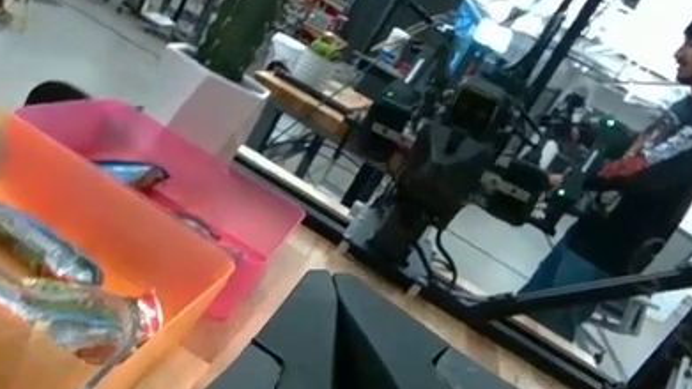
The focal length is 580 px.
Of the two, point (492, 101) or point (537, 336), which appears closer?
point (492, 101)

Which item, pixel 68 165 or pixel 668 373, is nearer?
pixel 68 165

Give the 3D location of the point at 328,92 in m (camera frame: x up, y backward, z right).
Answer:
(0.384, -2.179, -0.072)

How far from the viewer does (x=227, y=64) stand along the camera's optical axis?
676mm

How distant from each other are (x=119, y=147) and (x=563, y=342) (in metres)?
0.674

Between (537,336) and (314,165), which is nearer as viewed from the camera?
(537,336)

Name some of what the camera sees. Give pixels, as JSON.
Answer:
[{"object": "person", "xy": [655, 165]}]

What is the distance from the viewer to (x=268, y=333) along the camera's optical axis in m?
0.075

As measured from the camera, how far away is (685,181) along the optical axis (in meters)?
1.839

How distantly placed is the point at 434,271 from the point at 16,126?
571 mm

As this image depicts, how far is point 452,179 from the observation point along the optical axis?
0.575m

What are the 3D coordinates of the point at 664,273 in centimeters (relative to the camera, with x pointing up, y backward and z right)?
(-9.9, -75.9, 39.8)

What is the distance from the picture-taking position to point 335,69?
2.207 meters

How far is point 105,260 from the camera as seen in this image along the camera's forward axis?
1.465ft

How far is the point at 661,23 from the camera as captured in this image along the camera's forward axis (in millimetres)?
3928

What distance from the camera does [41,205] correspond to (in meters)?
0.455

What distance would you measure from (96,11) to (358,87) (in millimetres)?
3337

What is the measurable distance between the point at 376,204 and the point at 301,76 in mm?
1424
